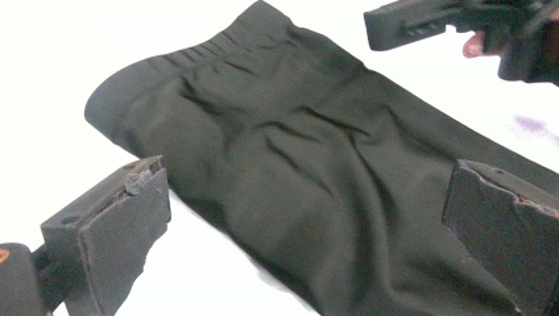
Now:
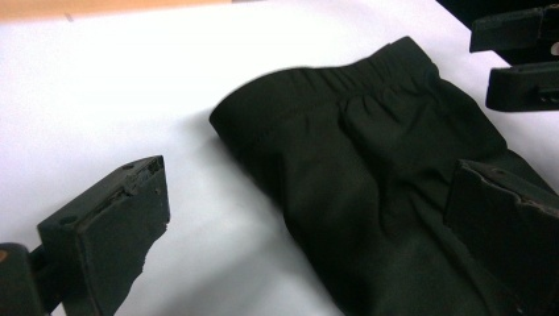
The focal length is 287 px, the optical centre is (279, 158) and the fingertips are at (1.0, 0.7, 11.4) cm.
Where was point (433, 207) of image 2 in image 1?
[292, 135]
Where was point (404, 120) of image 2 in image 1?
[262, 71]
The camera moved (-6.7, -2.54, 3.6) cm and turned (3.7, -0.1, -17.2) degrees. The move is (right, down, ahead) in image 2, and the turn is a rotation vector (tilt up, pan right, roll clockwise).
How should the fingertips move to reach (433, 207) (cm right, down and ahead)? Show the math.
Match in image 1: (292, 135)
Lens distortion: small
Without the rotation = (292, 135) rotated by (-3.7, 0.1, 17.2) degrees = (296, 158)
Parallax in x = 296 - 433 = -137 px
Pixels from centre = 296 - 279 = 17 px
Depth = (focal length * move right - pixels from centre * move ahead) / parallax = (287 * (-6.7) - 17 * 3.6) / (-137) = (-1922.9 - 61.2) / (-137) = -1984.1 / (-137) = 14.5 cm
Right of the camera = (x - centre x) * depth / focal length = (433 - 279) * 14.5 / 287 = 7.8 cm
Down from the camera = (y - centre y) * depth / focal length = (207 - 158) * 14.5 / 287 = 2.5 cm
From the fingertips = (right, down, depth) - fingertips = (7.8, 2.5, 14.5) - (1.0, 0.7, 11.4) = (6.8, 1.8, 3.1) cm
Would the fingertips close on that exact spot? no
